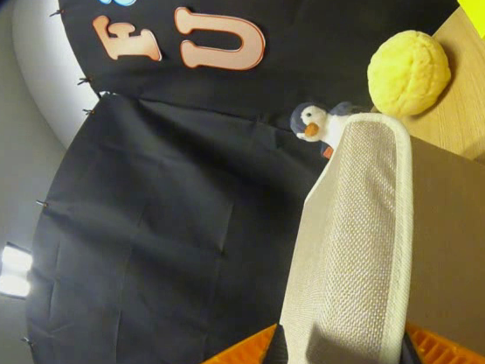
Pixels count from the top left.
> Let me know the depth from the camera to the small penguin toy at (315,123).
62.2 cm
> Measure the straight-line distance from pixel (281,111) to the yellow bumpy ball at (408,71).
74.5 cm
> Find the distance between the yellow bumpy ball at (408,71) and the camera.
33.6 cm
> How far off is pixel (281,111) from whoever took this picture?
106.7 cm
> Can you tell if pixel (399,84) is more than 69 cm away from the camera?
no
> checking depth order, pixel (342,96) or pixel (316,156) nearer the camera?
pixel (342,96)
